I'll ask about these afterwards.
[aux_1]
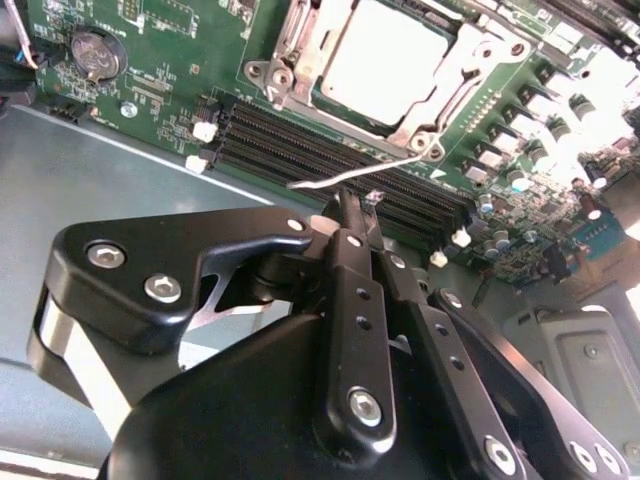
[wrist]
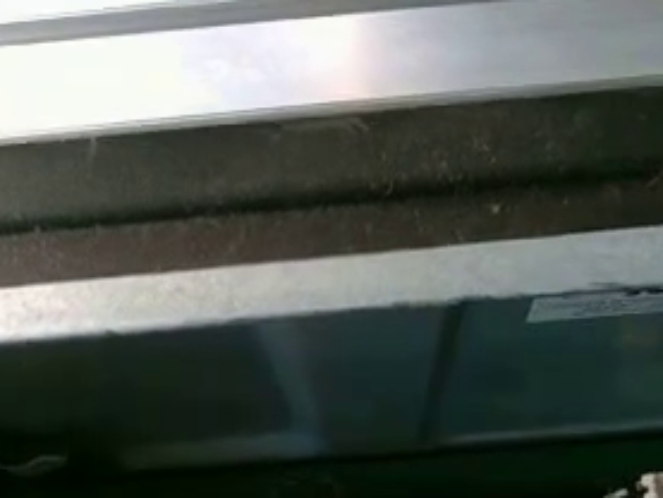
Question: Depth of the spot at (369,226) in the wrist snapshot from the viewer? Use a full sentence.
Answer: Seen from the camera, the spot at (369,226) in the wrist snapshot lies at a depth of 84 mm.

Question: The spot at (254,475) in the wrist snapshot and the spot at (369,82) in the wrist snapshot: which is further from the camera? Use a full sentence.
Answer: Given the spot at (254,475) in the wrist snapshot and the spot at (369,82) in the wrist snapshot, the farther one from the lens is the spot at (369,82) in the wrist snapshot.

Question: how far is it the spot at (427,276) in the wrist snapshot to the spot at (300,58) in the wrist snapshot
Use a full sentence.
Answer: The straight-line distance between the spot at (427,276) in the wrist snapshot and the spot at (300,58) in the wrist snapshot is 213 mm.

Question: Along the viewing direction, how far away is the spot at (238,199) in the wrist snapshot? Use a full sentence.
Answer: The estimated depth of the spot at (238,199) in the wrist snapshot from the camera is 85 mm.

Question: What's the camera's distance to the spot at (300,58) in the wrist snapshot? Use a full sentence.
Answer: The spot at (300,58) in the wrist snapshot lies at roughly 287 mm from the camera.

